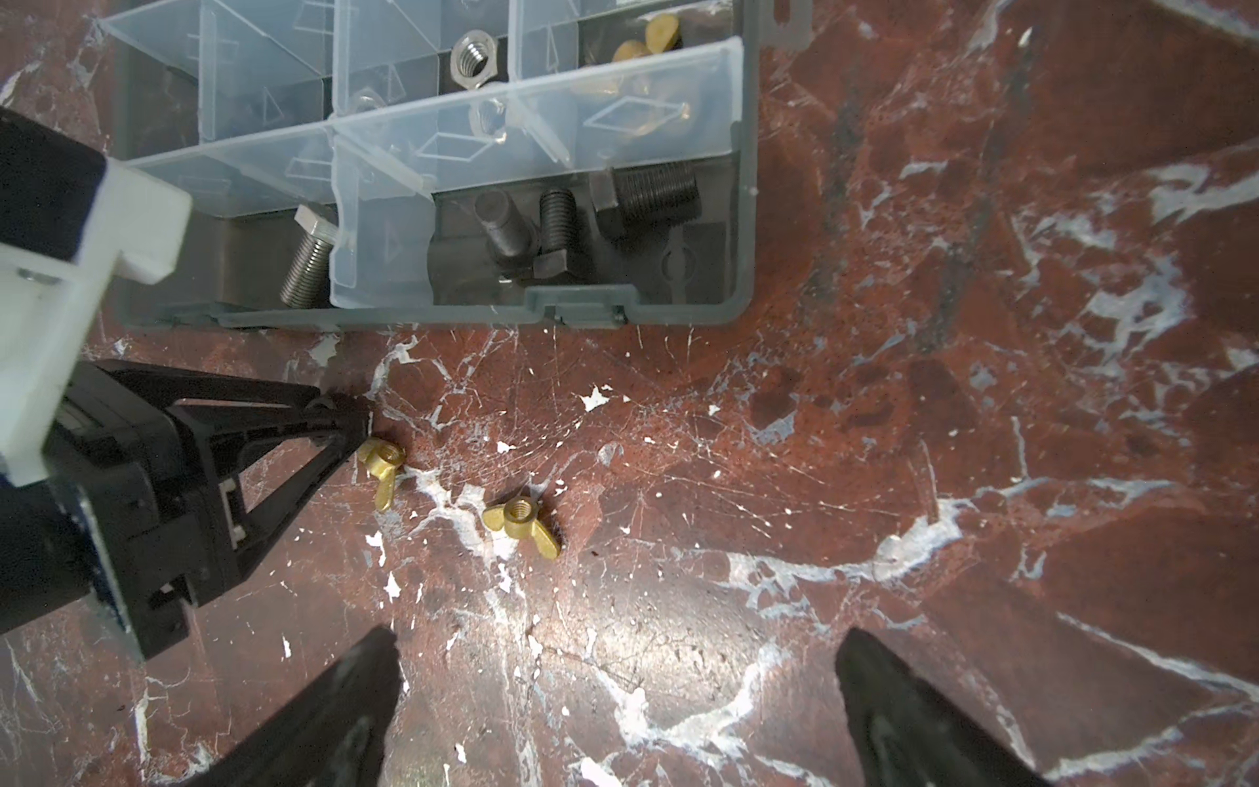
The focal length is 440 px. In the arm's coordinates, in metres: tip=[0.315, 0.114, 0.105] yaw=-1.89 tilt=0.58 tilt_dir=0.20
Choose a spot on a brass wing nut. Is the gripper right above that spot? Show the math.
Brass wing nut: at (513, 517)
Going straight down, the gripper lands at: (680, 531)
Gap right in the picture ~ -0.073 m
Gap up in the picture ~ 0.003 m
Picture right, in the arm's axes = (cos(yaw), sin(yaw)) = (cos(-1.89), sin(-1.89)) = (-0.314, -0.949)
Picture up, in the arm's axes = (-sin(yaw), cos(yaw)) = (0.949, -0.314)
Move = gap right * picture right + gap up * picture up = -0.073 * (-0.314, -0.949) + 0.003 * (0.949, -0.314) = (0.026, 0.068) m
Target = tip + move = (0.315, 0.114) + (0.026, 0.068) = (0.341, 0.182) m
Length of the move = sqrt(0.026**2 + 0.068**2) = 0.073 m
Lined up (within 0.02 m)? 0.073 >= 0.02, so no
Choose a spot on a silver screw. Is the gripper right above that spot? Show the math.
Silver screw: at (308, 271)
Going straight down, the gripper lands at: (680, 531)
Gap right in the picture ~ -0.183 m
Gap up in the picture ~ 0.114 m
Picture right, in the arm's axes = (cos(yaw), sin(yaw)) = (cos(-1.89), sin(-1.89)) = (-0.314, -0.949)
Picture up, in the arm's axes = (-sin(yaw), cos(yaw)) = (0.949, -0.314)
Move = gap right * picture right + gap up * picture up = -0.183 * (-0.314, -0.949) + 0.114 * (0.949, -0.314) = (0.166, 0.138) m
Target = tip + move = (0.315, 0.114) + (0.166, 0.138) = (0.481, 0.252) m
Length of the move = sqrt(0.166**2 + 0.138**2) = 0.216 m
Lined up (within 0.02 m)? 0.216 >= 0.02, so no
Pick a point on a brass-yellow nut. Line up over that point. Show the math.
Brass-yellow nut: at (661, 37)
Going straight down, the gripper lands at: (680, 531)
Gap right in the picture ~ -0.003 m
Gap up in the picture ~ 0.188 m
Picture right, in the arm's axes = (cos(yaw), sin(yaw)) = (cos(-1.89), sin(-1.89)) = (-0.314, -0.949)
Picture up, in the arm's axes = (-sin(yaw), cos(yaw)) = (0.949, -0.314)
Move = gap right * picture right + gap up * picture up = -0.003 * (-0.314, -0.949) + 0.188 * (0.949, -0.314) = (0.179, -0.056) m
Target = tip + move = (0.315, 0.114) + (0.179, -0.056) = (0.494, 0.058) m
Length of the move = sqrt(0.179**2 + (-0.056)**2) = 0.188 m
Lined up before the move (within 0.02 m)? 0.188 >= 0.02, so no
